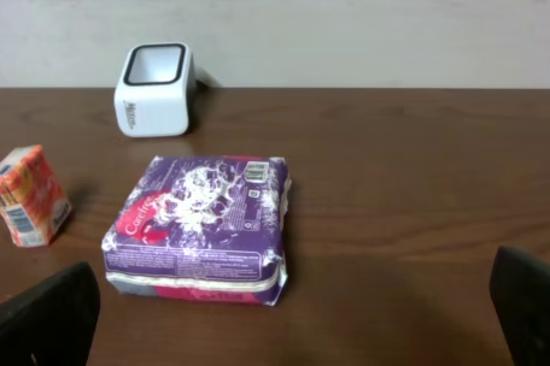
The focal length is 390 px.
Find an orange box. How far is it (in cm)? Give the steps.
Position in the image: (21, 186)
Edges: (6, 156), (51, 237)
Size in the image = sqrt((51 - 6)^2 + (237 - 156)^2) = 93 px
True size ≈ 7.8 cm
Depth = focal length * true size / size in the image = 390 * 7.8 / 93 = 32.7 cm
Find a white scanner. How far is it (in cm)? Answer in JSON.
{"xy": [156, 84], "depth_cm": 46.5}
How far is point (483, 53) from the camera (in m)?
0.554
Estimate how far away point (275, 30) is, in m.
0.561
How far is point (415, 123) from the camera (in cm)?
49.8
